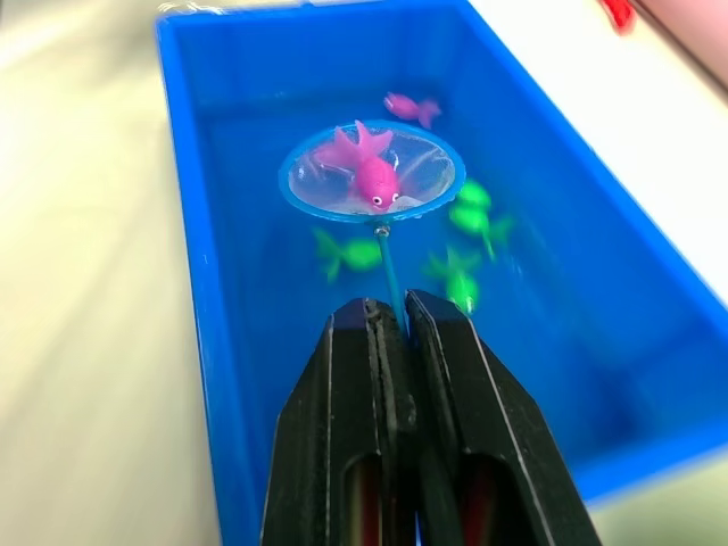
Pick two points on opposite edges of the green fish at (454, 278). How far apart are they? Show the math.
Real size ≈ 3.0 cm
Edge pixels: (424, 272), (477, 284)
Size in pixels = sqrt((477 - 424)^2 + (284 - 272)^2) = 54 px
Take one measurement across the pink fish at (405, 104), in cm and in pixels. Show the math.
Real size ≈ 3.7 cm
Edge pixels: (386, 97), (434, 116)
Size in pixels = sqrt((434 - 386)^2 + (116 - 97)^2) = 52 px
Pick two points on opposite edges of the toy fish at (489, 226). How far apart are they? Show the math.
Real size ≈ 3.2 cm
Edge pixels: (466, 205), (506, 242)
Size in pixels = sqrt((506 - 466)^2 + (242 - 205)^2) = 54 px
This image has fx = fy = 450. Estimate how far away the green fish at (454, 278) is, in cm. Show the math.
Distance from the camera = focal length * real size / size in pixels = 450 * 3.0 / 54 = 25.0 cm
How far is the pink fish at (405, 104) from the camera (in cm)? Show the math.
Distance from the camera = focal length * real size / size in pixels = 450 * 3.7 / 52 = 32.0 cm
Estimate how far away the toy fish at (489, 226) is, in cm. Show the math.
Distance from the camera = focal length * real size / size in pixels = 450 * 3.2 / 54 = 26.7 cm
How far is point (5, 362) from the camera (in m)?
0.226
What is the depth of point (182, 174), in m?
0.193
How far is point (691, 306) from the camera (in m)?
0.183
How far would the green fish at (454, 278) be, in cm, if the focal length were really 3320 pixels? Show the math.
Distance from the camera = focal length * real size / size in pixels = 3320 * 3.0 / 54 = 184.4 cm
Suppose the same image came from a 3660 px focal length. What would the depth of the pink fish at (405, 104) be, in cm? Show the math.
Distance from the camera = focal length * real size / size in pixels = 3660 * 3.7 / 52 = 260.4 cm
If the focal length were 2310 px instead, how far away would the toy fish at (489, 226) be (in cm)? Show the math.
Distance from the camera = focal length * real size / size in pixels = 2310 * 3.2 / 54 = 136.9 cm
